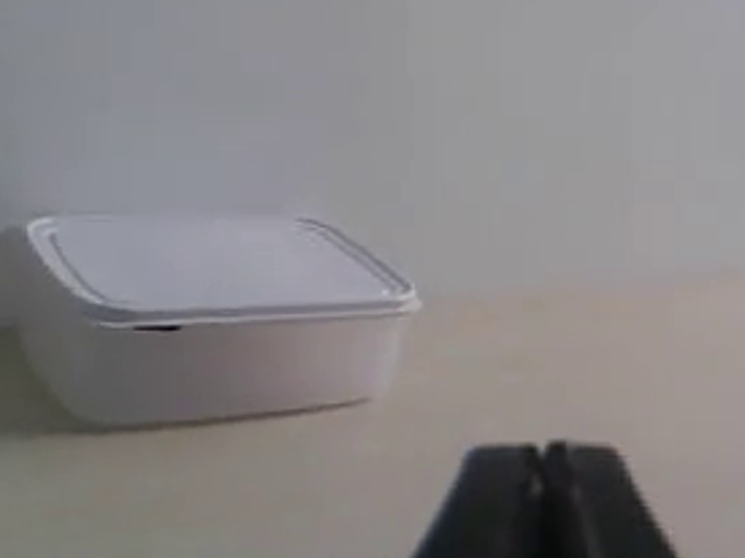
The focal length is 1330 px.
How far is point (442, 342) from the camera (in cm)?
81.7
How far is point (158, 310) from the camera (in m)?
0.621
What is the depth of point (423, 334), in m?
0.821
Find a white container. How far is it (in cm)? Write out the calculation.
Position in the image: (155, 315)
Endpoints: (20, 320), (402, 320)
Apparent span = 402 − 20 = 382 px
Physical span ≈ 19.1 cm
Distance from the camera = focal length × physical span / apparent span = 1330 × 19.1 / 382 = 66.5 cm
